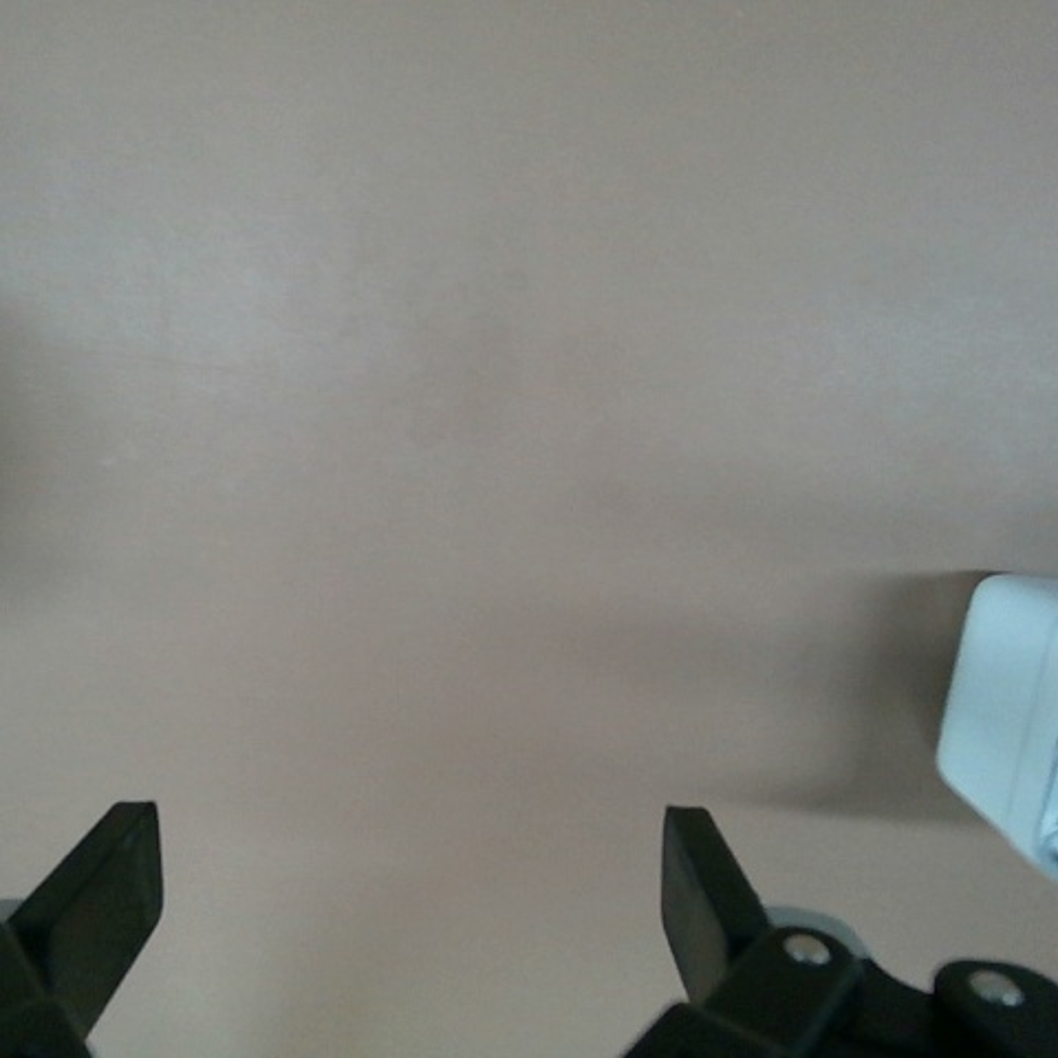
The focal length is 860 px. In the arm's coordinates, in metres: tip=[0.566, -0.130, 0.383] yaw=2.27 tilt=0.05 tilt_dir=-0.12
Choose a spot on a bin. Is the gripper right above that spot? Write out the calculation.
Bin: at (1043, 724)
Spot straight below the gripper: (471, 562)
Gap right in the picture ≈ 0.303 m
Gap up in the picture ≈ -0.075 m
Picture right, in the arm's axes = (cos(yaw), sin(yaw)) = (cos(2.27), sin(2.27)) = (-0.644, 0.765)
Picture up, in the arm's axes = (-sin(yaw), cos(yaw)) = (-0.765, -0.644)
Move = gap right × picture right + gap up × picture up = 0.303 × (-0.644, 0.765) + (-0.075) × (-0.765, -0.644) = (-0.138, 0.280) m
Goal = tip + move = (0.566, -0.130) + (-0.138, 0.280) = (0.428, 0.150) m
Distance to move = √((-0.138)² + 0.280²) = 0.312 m
Lined up (within 0.02 m)? 0.312 ≥ 0.02, so no
